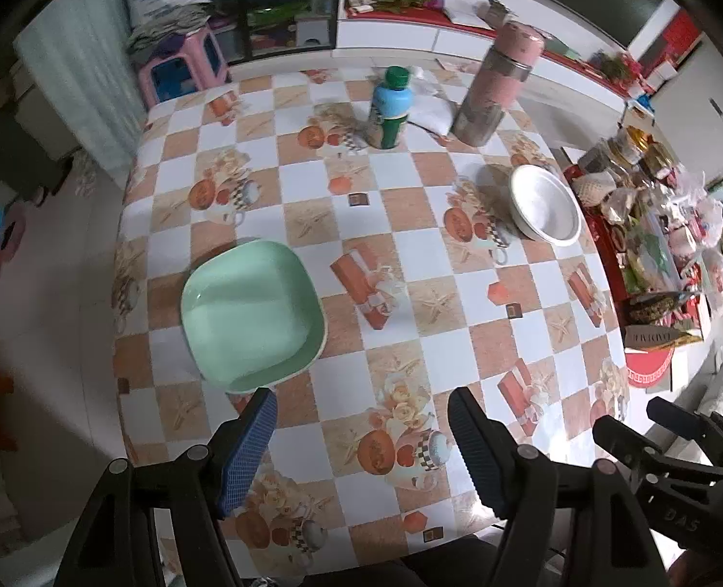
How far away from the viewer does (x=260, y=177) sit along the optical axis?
14.02 inches

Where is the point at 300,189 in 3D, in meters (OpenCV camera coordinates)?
(-0.077, -0.132, 0.356)

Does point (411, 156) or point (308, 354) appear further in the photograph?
point (411, 156)

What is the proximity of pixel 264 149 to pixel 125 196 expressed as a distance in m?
0.227

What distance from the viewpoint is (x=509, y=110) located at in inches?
18.03

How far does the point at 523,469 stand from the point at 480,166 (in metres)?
0.443

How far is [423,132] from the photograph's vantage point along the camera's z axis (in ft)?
1.347

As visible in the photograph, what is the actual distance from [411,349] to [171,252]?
30.9cm

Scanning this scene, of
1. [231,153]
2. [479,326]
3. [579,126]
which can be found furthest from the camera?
[579,126]

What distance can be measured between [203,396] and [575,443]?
487 mm

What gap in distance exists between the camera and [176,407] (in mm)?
264

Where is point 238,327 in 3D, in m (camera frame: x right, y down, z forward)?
(-0.126, 0.033, 0.284)

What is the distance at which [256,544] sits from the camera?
229 millimetres

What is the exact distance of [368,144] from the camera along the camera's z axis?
390 millimetres

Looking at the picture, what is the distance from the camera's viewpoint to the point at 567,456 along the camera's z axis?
0.963 ft

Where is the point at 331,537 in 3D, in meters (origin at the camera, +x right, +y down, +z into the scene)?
(-0.033, 0.266, 0.244)

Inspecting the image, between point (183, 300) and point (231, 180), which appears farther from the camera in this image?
point (231, 180)

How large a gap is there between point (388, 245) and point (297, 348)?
0.158 meters

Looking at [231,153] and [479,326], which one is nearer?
[479,326]

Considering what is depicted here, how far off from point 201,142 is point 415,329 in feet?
1.339

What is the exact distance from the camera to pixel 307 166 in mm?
368

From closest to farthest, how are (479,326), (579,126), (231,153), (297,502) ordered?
(297,502) < (479,326) < (231,153) < (579,126)

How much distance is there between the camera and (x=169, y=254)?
12.21 inches
